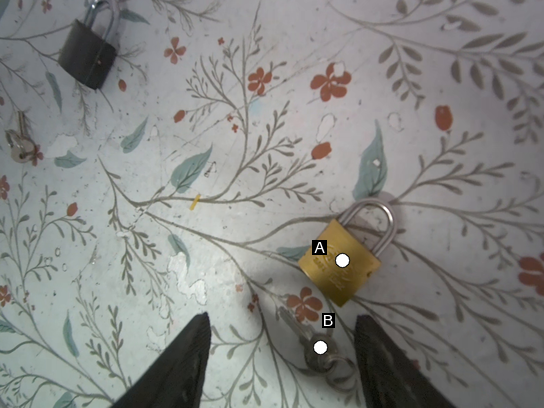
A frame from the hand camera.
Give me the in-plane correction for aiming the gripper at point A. Right by 25 millimetres, then up by 26 millimetres
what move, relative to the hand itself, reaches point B Right by 18 millimetres, then down by 15 millimetres, then forward by 2 millimetres
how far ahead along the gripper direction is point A 9 millimetres
